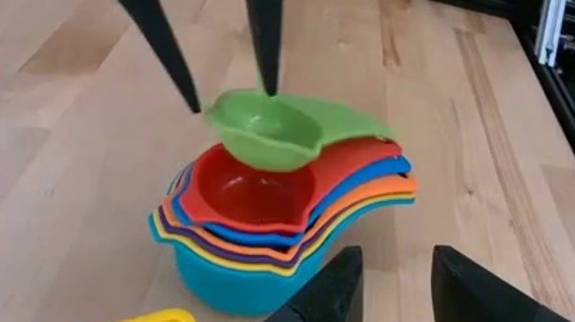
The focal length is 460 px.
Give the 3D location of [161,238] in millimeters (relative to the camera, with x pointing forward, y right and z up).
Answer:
(219, -56, -36)

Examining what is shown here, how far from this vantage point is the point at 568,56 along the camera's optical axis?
2.038 ft

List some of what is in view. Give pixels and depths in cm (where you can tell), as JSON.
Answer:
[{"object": "red cup", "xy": [248, 193], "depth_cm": 24.3}, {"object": "small green plastic measuring cup", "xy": [266, 131]}]

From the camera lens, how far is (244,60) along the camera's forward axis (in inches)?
16.87

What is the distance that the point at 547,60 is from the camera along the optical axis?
0.528 meters

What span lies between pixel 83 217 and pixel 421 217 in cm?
21.5

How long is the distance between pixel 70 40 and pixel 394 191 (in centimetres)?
30.4

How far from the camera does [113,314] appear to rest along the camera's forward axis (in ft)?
0.795

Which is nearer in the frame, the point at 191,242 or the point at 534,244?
the point at 191,242

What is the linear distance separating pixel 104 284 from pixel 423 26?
0.450 metres

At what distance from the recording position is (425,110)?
418 mm

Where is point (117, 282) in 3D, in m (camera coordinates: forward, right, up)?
(0.255, -0.088, -0.065)

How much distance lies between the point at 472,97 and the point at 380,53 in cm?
10.6

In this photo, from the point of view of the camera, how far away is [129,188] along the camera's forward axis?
303 millimetres

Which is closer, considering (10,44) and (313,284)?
(313,284)

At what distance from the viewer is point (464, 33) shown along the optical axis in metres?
0.550

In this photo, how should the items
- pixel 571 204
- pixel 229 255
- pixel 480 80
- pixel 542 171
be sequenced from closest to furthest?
pixel 229 255 → pixel 571 204 → pixel 542 171 → pixel 480 80

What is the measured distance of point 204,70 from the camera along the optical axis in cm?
40.8
